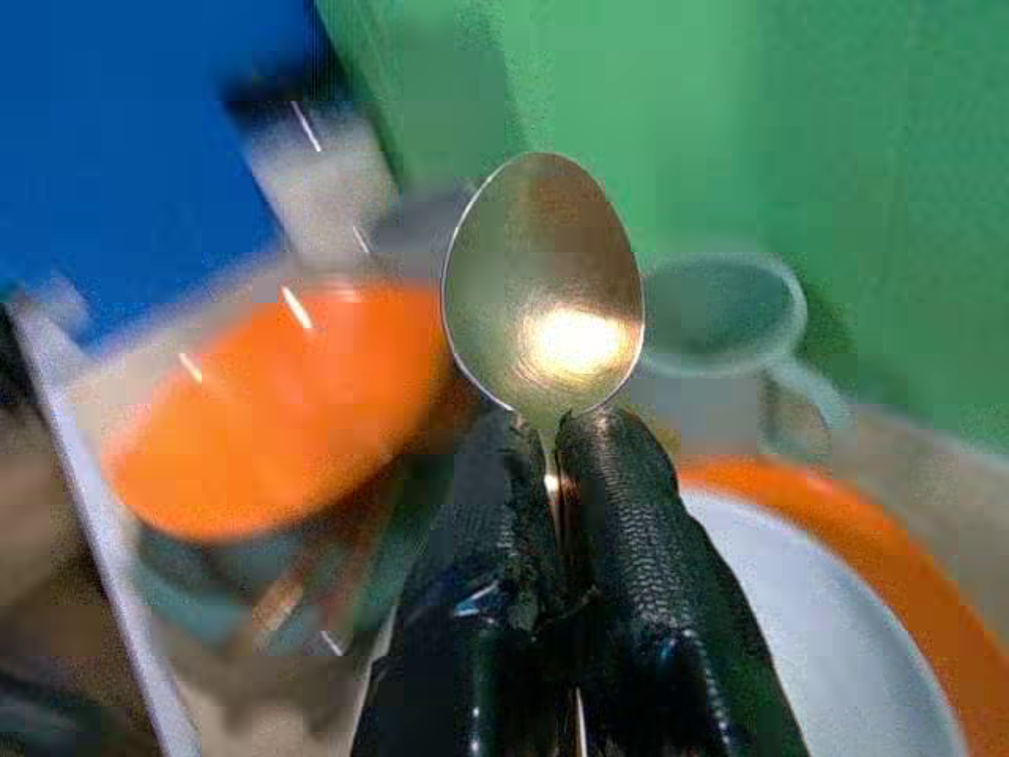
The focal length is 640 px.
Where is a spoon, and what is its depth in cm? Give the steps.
Location: (544, 308)
Endpoints: (448, 336), (629, 245)
Span in pixels = √((629 - 448)² + (336 - 245)²) = 203 px
Actual span ≈ 4.1 cm
Depth = focal length × actual span / span in pixels = 640 × 4.1 / 203 = 12.9 cm
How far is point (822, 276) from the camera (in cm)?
28.3
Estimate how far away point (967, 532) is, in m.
0.27
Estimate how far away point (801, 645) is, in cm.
22.4
